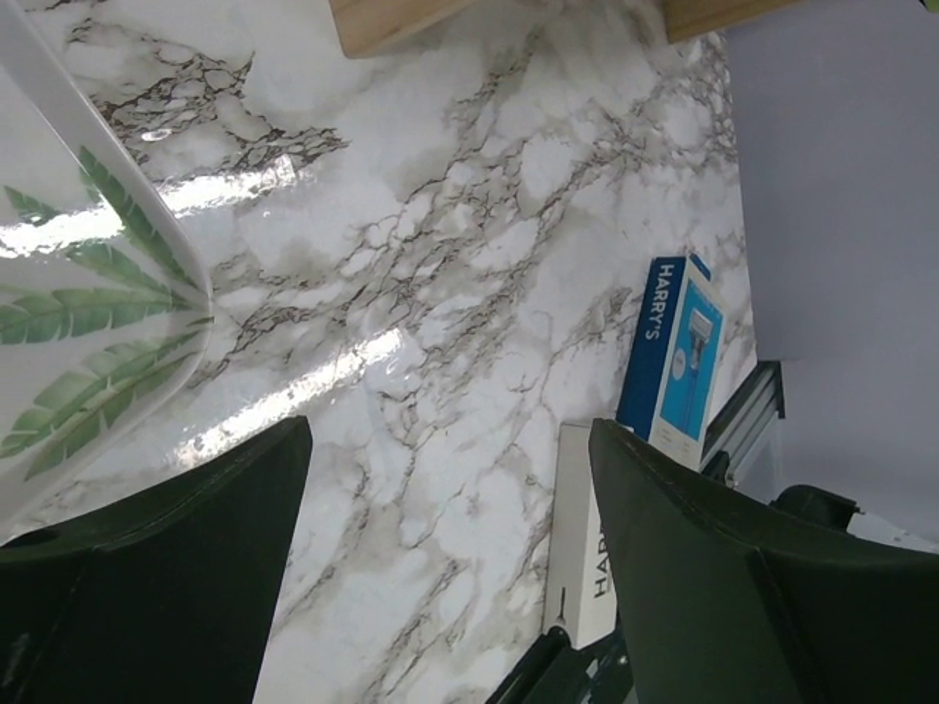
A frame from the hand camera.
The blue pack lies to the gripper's right.
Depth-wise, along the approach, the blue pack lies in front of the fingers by 26.9 cm.
